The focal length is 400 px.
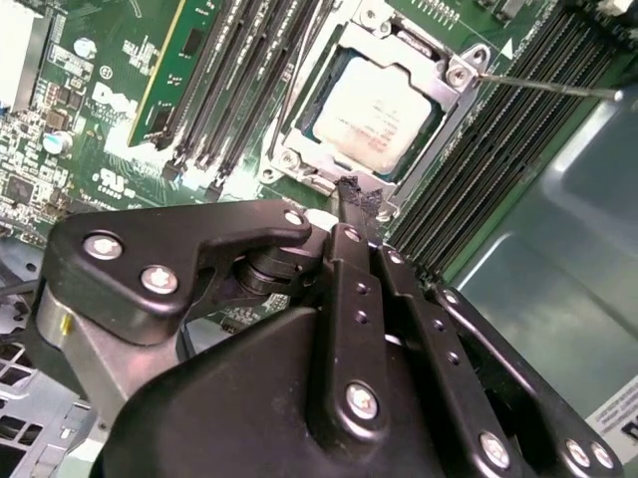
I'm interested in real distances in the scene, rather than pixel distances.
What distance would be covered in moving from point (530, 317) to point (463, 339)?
7.9 centimetres

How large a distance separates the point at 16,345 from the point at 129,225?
0.685 ft

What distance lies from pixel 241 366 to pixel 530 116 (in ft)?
0.59

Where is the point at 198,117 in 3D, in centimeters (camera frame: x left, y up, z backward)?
(5.3, 5.3, -17.6)

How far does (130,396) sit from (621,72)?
227mm

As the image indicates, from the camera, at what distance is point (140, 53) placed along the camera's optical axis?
6.59 inches

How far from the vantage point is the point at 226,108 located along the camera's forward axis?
17.6 centimetres

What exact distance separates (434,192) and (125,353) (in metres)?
0.17

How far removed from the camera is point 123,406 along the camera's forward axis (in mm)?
58

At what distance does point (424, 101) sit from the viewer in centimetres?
17.4

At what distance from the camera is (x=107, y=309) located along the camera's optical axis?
0.07m

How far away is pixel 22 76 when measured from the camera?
6.42 inches

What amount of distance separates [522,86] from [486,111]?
0.060 feet

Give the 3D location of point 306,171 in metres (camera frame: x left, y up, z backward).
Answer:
(0.005, 0.031, -0.188)

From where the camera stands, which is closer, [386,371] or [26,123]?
[386,371]

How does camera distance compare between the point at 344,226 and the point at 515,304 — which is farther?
the point at 515,304

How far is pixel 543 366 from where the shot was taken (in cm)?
15.2

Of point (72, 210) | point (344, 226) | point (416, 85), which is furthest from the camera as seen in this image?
point (72, 210)

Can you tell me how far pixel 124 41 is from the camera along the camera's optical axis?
16.5cm

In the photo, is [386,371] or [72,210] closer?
[386,371]

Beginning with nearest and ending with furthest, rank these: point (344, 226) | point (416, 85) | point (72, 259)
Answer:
point (72, 259)
point (344, 226)
point (416, 85)

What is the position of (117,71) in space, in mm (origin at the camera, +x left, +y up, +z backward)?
(87, 72, -170)

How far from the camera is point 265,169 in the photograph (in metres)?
0.19
